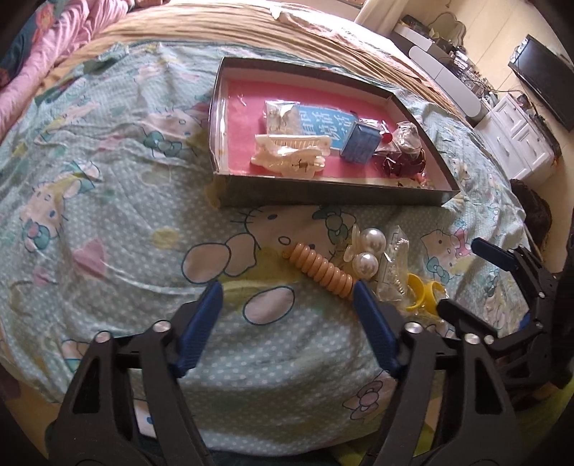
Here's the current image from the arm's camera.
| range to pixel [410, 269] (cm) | 19.4 |
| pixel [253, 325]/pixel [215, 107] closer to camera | pixel [253, 325] |
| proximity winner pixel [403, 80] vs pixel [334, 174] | pixel [334, 174] |
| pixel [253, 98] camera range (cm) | 24.6 |
